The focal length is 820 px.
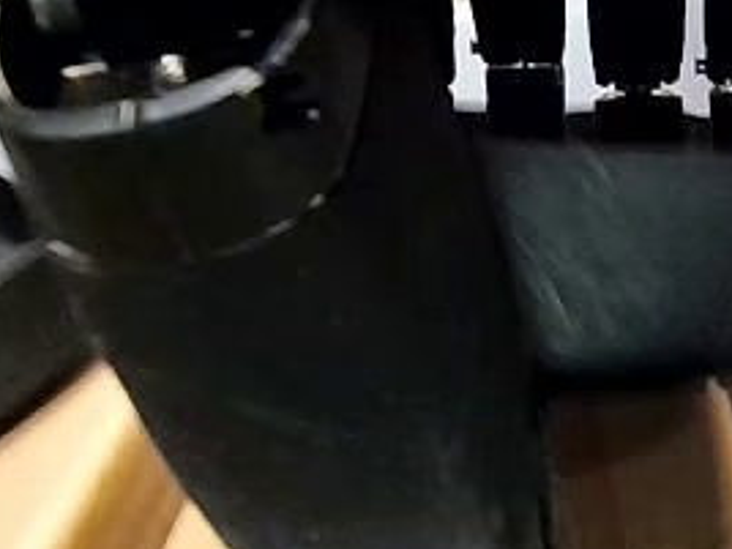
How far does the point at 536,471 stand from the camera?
0.284ft

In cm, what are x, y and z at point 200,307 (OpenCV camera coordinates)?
(-1.2, 0.2, 6.9)

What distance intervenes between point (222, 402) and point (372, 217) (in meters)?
0.020

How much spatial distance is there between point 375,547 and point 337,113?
0.140 ft

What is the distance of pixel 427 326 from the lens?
0.237ft

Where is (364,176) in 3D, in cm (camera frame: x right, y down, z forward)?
(0.0, -0.8, 6.6)

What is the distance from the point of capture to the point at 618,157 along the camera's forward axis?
75mm

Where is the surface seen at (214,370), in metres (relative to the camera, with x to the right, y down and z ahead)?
(-0.012, 0.008, 0.072)

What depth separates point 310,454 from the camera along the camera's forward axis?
7.6cm

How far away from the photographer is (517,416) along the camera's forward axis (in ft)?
0.266

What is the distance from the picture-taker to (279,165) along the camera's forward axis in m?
0.063

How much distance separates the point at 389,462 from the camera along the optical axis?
0.253 feet

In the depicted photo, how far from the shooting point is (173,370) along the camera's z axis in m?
0.073

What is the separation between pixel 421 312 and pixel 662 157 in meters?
0.028

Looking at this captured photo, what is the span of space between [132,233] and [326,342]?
17 millimetres

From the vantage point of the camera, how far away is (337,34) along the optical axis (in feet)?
0.208

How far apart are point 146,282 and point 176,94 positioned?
15 millimetres
